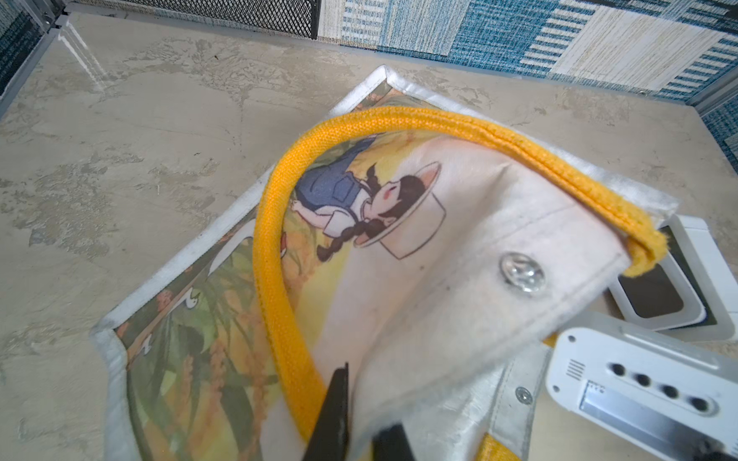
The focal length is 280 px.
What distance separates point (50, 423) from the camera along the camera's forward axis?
21.7 centimetres

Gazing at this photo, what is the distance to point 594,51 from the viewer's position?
52.4cm

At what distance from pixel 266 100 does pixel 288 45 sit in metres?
0.121

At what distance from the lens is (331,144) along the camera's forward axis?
172 mm

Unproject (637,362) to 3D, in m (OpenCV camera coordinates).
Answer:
(0.139, 0.064, 0.150)

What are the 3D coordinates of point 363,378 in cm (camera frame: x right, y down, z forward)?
(-0.2, 4.0, 8.1)

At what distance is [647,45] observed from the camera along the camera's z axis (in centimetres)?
51.8

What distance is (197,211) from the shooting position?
0.306 m

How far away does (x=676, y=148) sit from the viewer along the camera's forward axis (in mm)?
525

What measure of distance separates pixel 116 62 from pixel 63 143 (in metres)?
0.134

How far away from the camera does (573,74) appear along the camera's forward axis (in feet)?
1.843

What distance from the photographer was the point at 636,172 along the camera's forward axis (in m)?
0.478

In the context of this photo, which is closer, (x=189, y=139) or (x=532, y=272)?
(x=532, y=272)

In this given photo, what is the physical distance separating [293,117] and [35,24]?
399mm

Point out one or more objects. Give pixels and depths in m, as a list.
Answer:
- white framed clock [688, 283]: 0.315 m
- yellow handle [273, 244]: 0.150 m

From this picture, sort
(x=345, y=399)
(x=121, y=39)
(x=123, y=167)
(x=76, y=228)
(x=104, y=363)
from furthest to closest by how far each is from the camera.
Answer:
1. (x=121, y=39)
2. (x=123, y=167)
3. (x=76, y=228)
4. (x=104, y=363)
5. (x=345, y=399)

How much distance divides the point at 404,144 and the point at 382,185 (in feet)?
0.085

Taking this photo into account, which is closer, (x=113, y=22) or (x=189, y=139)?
(x=189, y=139)
